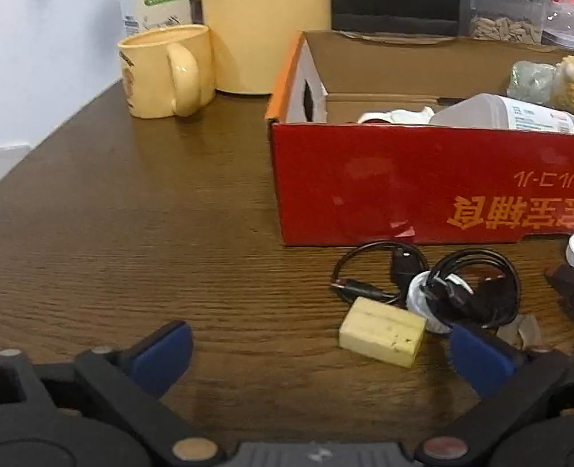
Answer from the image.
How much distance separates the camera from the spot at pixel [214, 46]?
Approximately 41cm
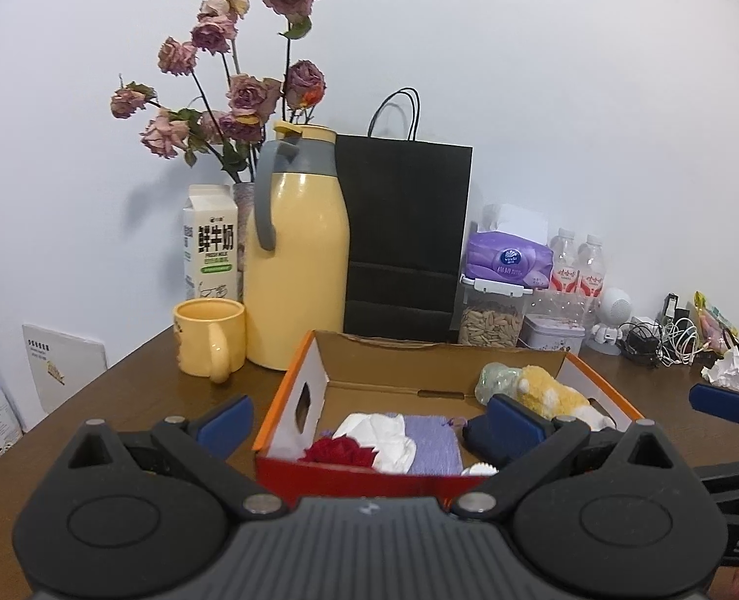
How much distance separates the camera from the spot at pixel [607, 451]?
Approximately 8cm
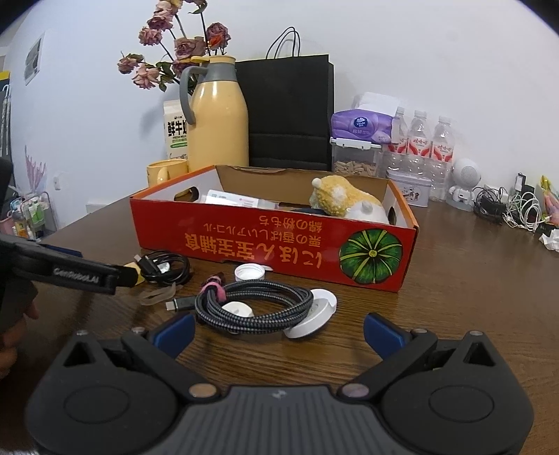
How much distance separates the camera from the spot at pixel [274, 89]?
Approximately 53cm
